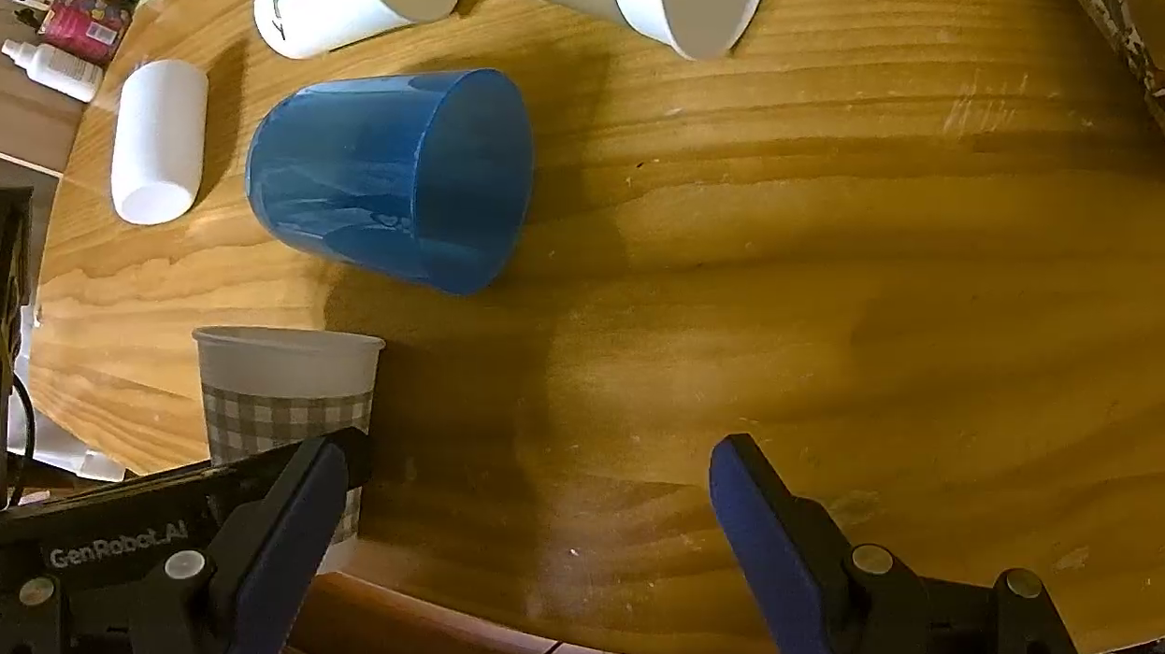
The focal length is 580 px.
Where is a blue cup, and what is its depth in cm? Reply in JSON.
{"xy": [394, 176], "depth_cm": 15.6}
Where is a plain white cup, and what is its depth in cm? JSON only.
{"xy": [160, 112], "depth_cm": 27.9}
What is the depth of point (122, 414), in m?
0.319
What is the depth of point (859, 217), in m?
0.154
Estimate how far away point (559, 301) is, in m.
0.192
